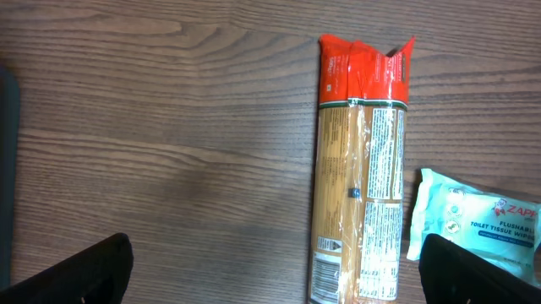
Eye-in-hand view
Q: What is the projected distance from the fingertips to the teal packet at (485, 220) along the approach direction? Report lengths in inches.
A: 5 in
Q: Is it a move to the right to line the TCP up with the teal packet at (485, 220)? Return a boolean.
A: true
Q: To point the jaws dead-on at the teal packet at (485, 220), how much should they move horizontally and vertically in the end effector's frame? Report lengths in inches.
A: right: 8 in, then down: 4 in
